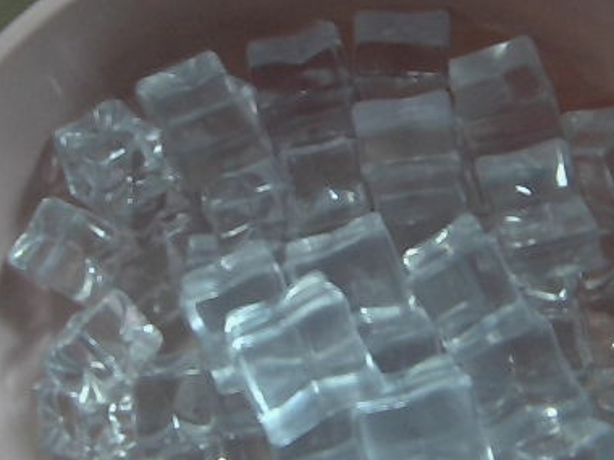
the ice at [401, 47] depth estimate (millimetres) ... 175
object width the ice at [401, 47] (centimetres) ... 2
